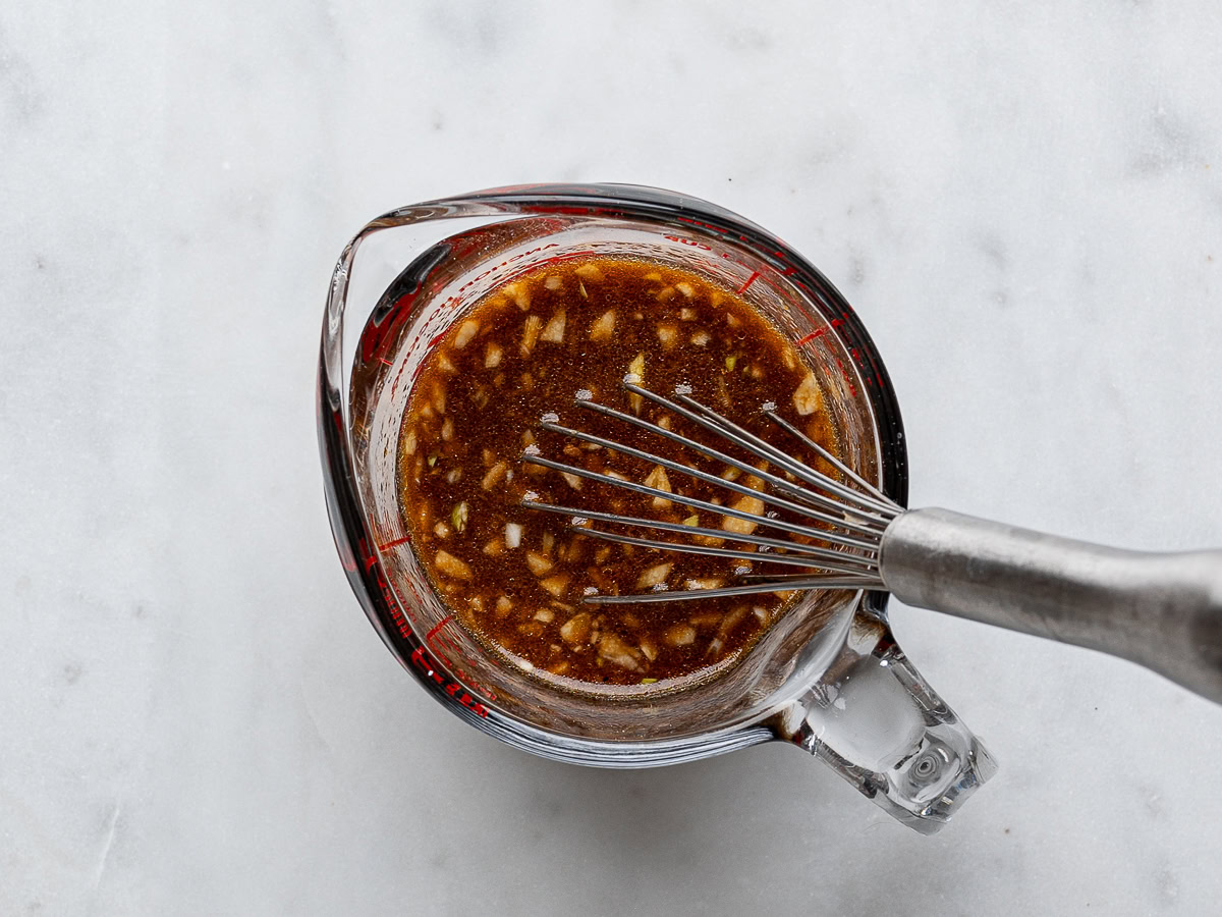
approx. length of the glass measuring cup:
16 cm.
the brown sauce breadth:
9 cm.
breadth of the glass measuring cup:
11 cm.
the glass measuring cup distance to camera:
36 cm.
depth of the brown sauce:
37 cm.
